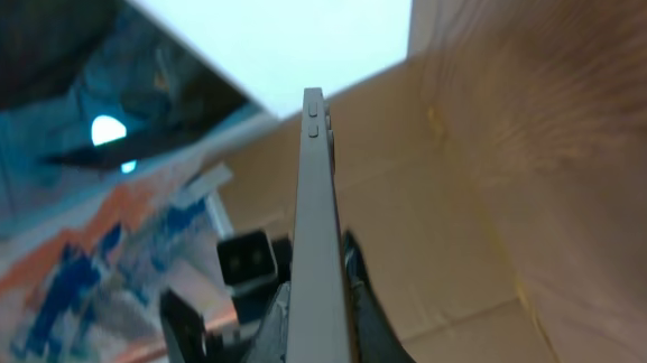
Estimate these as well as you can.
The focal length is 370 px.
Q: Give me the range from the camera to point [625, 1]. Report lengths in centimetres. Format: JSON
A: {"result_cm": 23.4}
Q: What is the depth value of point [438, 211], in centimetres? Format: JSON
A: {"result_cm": 84.3}
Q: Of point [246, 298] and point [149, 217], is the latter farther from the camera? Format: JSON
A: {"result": true}
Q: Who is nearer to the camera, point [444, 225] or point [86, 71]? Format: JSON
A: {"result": "point [86, 71]"}
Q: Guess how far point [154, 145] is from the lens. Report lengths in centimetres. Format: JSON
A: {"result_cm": 87.7}
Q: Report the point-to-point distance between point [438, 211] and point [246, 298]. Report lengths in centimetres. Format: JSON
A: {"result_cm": 65.6}
